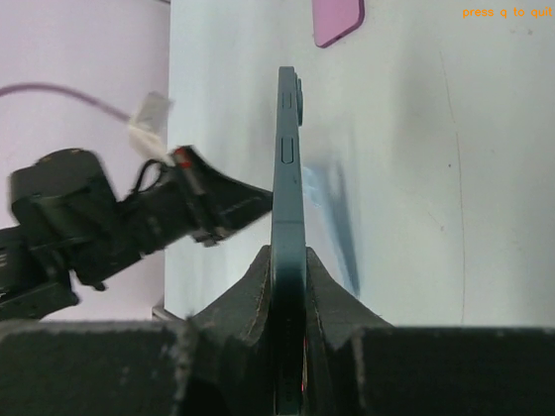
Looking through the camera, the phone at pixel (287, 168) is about 13.3 cm away.
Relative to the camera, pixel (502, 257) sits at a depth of 27.6 cm.
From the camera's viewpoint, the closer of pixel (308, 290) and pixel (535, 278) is pixel (308, 290).
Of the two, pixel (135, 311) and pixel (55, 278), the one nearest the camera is pixel (55, 278).
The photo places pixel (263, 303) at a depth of 9.2 cm.
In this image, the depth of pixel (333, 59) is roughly 43.2 cm.
